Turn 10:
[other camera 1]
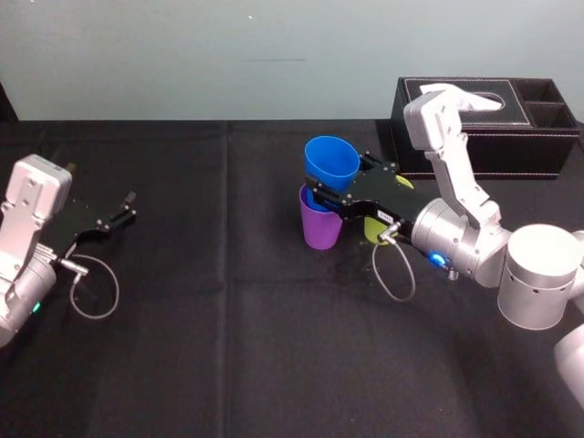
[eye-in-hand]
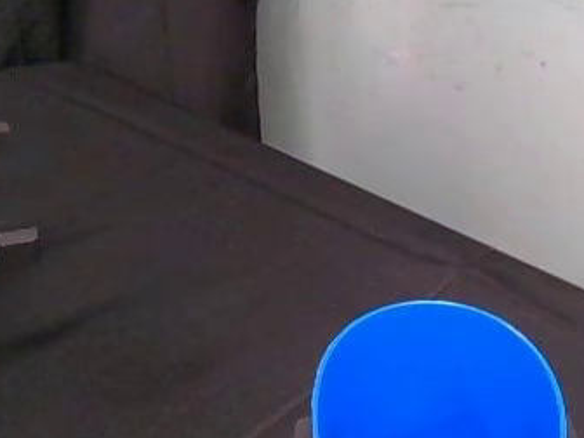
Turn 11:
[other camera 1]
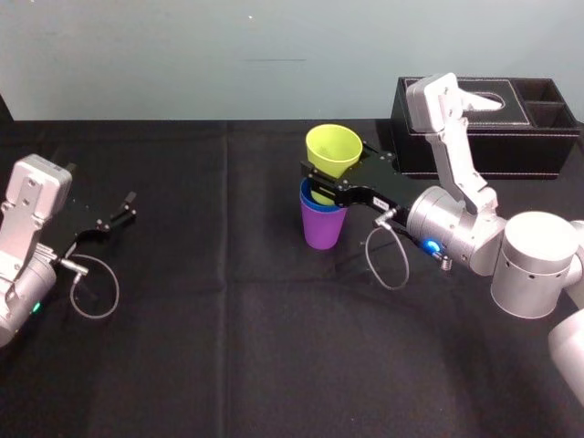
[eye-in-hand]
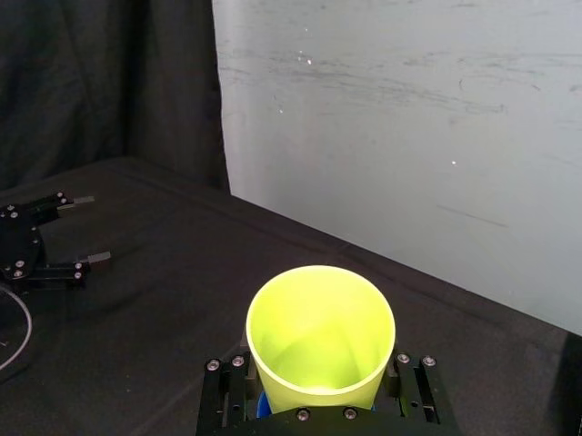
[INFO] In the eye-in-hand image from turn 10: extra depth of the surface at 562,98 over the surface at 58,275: 0.202 m
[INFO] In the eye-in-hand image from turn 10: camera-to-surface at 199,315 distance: 0.423 m
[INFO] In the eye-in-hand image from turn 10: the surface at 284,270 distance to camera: 0.461 m
